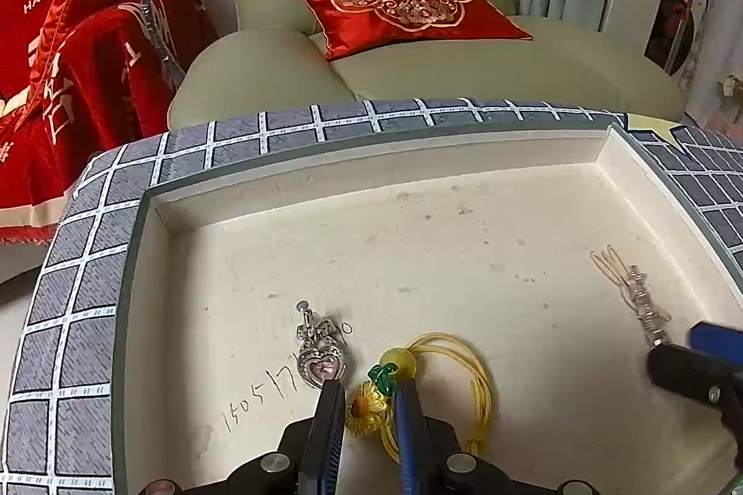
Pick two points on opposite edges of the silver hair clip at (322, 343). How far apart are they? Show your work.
True size ≈ 1.5 cm
Edges: (301, 344), (341, 343)
Size in pixels = √((341 − 301)² + (344 − 343)²) = 40 px
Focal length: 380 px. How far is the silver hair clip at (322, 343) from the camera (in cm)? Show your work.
Depth = focal length × true size / size in pixels = 380 × 1.5 / 40 = 14.2 cm
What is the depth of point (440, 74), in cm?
49.3
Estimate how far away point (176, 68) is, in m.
0.51
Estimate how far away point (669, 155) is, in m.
0.25
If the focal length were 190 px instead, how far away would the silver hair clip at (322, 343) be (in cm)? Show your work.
Depth = focal length × true size / size in pixels = 190 × 1.5 / 40 = 7.1 cm
